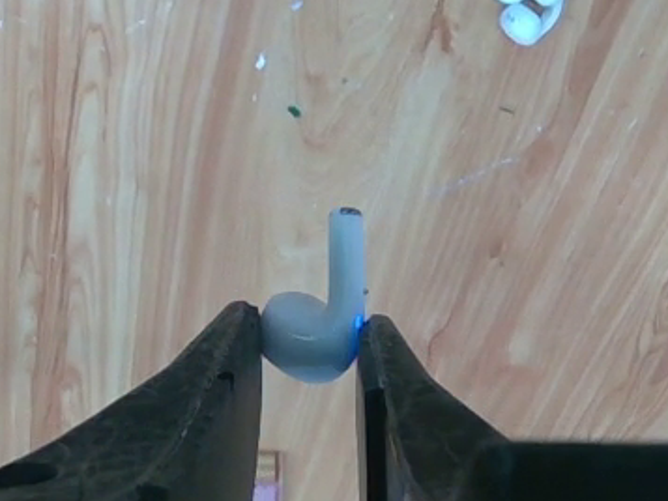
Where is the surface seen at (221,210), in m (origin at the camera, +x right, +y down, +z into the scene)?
(-0.049, -0.018, 0.353)

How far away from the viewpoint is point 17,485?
0.072 metres

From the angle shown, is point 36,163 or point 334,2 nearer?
point 334,2

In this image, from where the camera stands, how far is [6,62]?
307 millimetres

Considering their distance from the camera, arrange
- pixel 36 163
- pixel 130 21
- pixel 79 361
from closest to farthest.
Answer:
1. pixel 130 21
2. pixel 36 163
3. pixel 79 361

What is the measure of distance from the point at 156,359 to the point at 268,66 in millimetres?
164

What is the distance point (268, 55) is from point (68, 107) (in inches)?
3.27

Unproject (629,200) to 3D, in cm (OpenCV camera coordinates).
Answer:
(13.4, -2.3, 36.3)

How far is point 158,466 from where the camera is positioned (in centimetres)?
7.8

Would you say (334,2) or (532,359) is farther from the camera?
(532,359)

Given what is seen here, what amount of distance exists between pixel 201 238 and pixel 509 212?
0.457ft

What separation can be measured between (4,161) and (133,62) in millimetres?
72

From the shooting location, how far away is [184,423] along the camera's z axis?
0.304 ft

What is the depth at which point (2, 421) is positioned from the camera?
417mm

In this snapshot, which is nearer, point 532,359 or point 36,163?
point 36,163

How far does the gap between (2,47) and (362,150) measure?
147mm

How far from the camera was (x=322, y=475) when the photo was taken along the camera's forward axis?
45.9 centimetres

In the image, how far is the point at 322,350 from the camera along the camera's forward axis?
14.0 cm

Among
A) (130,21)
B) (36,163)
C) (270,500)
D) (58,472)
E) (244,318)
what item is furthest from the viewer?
(270,500)

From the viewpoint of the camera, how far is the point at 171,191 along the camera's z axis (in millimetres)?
345

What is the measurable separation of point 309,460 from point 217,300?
123mm

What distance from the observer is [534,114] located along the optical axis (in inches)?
13.22

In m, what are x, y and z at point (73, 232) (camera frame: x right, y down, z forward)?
(-0.114, -0.008, 0.353)
